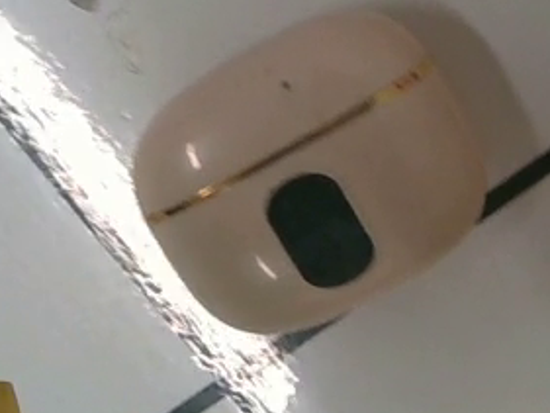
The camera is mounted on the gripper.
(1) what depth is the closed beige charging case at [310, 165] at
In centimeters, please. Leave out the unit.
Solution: 11.7
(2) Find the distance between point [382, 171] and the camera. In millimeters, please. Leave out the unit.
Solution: 116
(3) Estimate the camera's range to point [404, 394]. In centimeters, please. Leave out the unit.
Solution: 15.1
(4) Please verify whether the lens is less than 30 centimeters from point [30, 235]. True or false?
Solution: True.
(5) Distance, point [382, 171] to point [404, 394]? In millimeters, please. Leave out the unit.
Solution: 54
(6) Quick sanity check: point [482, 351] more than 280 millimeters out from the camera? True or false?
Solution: False.
